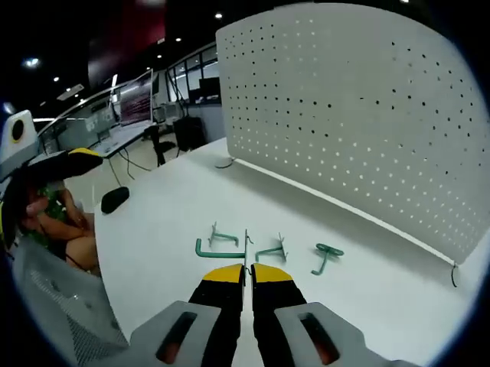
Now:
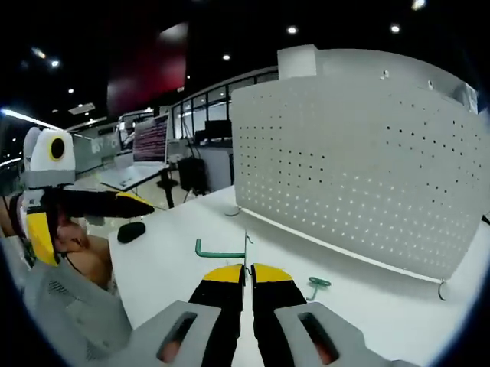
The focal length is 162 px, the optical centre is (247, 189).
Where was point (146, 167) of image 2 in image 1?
[133, 129]
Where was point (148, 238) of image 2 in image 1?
[132, 203]
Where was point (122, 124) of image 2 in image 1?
[115, 96]
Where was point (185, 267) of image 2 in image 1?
[167, 232]
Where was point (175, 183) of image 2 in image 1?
[173, 146]
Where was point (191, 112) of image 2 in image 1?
[185, 74]
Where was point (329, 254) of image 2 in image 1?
[338, 214]
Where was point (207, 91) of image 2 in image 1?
[201, 51]
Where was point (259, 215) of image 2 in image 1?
[254, 166]
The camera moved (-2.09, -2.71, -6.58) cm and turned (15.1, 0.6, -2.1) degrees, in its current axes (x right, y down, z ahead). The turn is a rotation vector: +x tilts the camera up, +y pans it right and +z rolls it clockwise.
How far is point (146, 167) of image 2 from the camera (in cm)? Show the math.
Same point in image 1: (133, 129)
Lens distortion: too large to triangulate
Depth by eye ≈ 67.7 cm
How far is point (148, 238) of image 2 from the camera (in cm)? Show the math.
Same point in image 1: (132, 203)
Lens distortion: too large to triangulate
Depth by eye ≈ 37.5 cm
